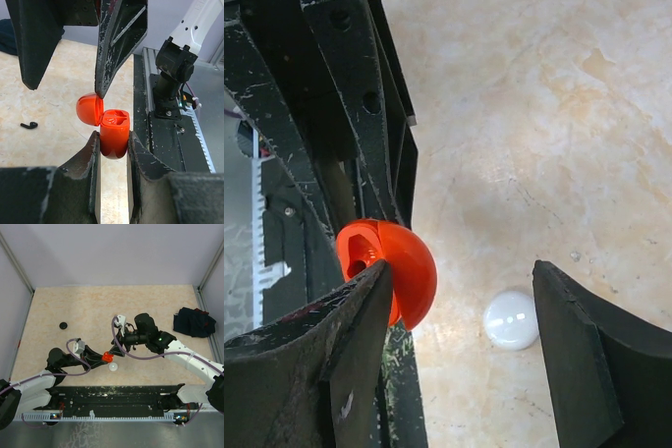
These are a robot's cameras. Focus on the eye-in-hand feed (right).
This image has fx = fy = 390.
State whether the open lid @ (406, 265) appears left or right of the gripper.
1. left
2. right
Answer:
1
